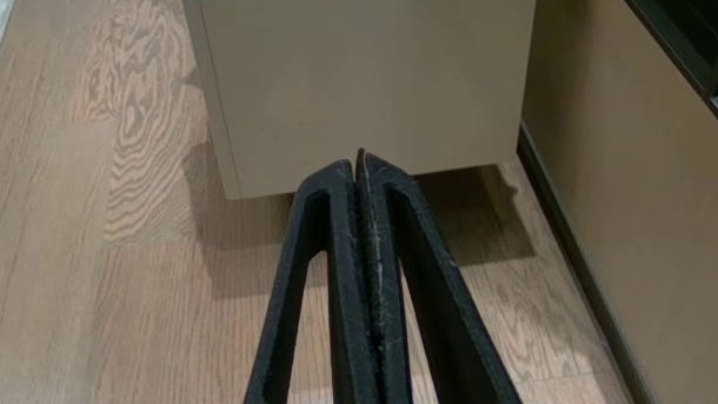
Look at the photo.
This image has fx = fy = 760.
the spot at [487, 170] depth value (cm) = 112.3
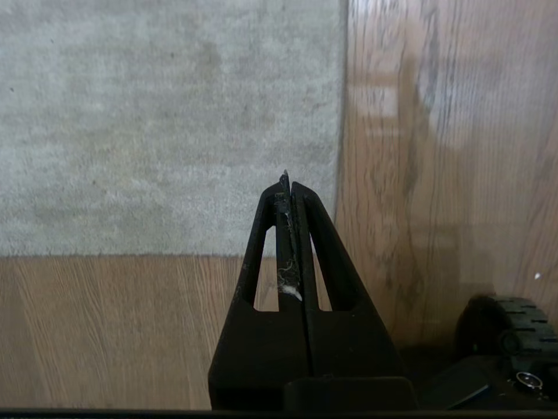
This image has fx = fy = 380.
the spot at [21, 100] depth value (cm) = 47.3
